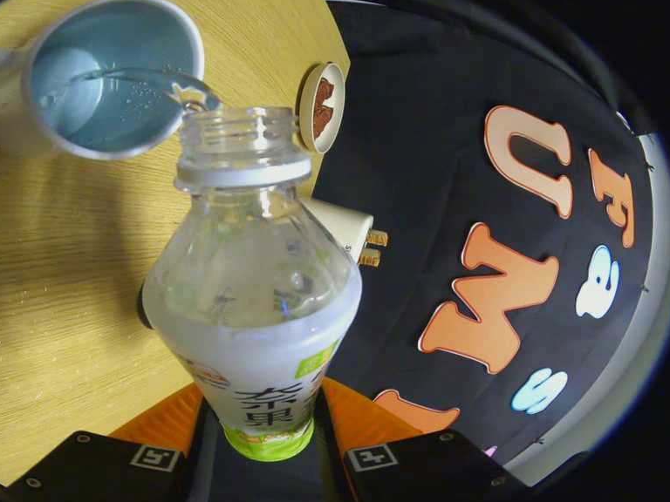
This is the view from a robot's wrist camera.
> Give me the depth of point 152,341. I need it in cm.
31.2
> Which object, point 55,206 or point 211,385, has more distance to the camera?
point 55,206
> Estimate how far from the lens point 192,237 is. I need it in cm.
6.6
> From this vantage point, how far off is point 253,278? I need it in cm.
6.5
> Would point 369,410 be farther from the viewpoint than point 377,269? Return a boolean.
false
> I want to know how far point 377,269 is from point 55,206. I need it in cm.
62.9
